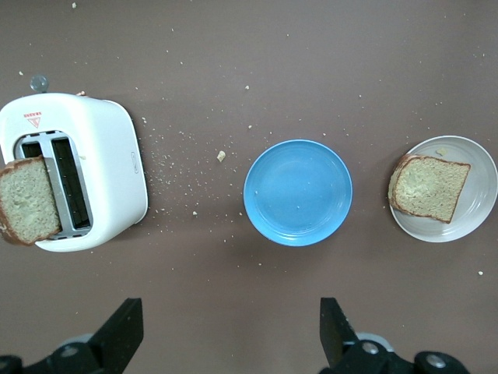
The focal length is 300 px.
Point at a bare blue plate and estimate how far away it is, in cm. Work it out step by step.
Position in the image: (298, 192)
Edge pixels: (274, 241), (322, 144)
Size in pixels = sqrt((322 - 274)^2 + (241 - 144)^2) = 108 px
True size: about 19.7 cm
Distance from the camera = focal length * true size / size in pixels = 300 * 19.7 / 108 = 54.7 cm
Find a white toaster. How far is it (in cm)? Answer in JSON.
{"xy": [110, 173], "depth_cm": 43.6}
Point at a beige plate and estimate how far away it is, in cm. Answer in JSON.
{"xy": [481, 204], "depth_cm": 55.3}
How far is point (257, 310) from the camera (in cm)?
61.6
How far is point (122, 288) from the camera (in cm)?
61.4
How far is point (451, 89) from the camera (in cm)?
53.2
